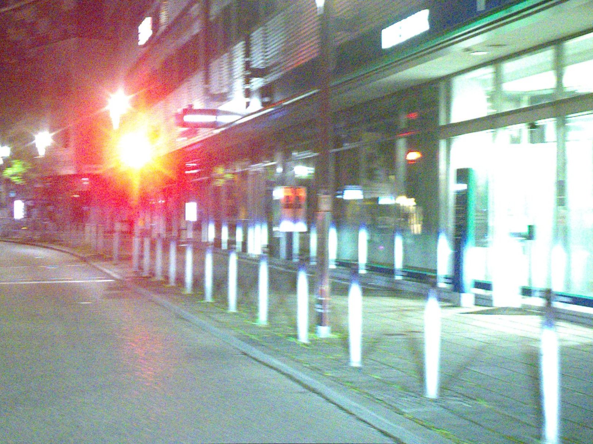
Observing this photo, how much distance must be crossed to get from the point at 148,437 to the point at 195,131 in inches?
1133

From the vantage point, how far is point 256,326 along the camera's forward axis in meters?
15.3

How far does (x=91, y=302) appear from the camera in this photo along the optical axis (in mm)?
20742

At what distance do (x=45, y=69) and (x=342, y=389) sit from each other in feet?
215

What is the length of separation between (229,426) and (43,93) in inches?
2510

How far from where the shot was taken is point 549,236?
55.3 feet

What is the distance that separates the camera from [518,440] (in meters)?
7.83

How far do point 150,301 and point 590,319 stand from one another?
8151 mm

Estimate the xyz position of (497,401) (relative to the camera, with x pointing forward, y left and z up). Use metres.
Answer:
(9.26, -1.46, -1.30)

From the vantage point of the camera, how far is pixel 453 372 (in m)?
10.9

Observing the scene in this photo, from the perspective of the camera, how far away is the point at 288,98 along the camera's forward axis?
24.0 m

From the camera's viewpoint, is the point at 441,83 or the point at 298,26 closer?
the point at 441,83

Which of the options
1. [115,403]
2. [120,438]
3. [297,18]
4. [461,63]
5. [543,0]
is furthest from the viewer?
[297,18]

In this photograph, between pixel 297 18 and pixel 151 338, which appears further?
pixel 297 18

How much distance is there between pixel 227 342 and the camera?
14227 mm

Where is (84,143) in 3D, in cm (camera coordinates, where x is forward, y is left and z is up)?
(7222, 1207, 447)

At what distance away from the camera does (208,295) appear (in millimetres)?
20433

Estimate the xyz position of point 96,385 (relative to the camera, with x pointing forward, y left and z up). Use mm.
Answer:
(10970, 1730, -1409)

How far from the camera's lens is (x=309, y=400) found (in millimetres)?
9946

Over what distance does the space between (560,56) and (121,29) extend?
156ft

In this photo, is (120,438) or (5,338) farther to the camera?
(5,338)

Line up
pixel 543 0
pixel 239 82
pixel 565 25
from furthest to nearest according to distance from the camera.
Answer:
pixel 239 82 > pixel 565 25 > pixel 543 0

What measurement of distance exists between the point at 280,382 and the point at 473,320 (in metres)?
5.35
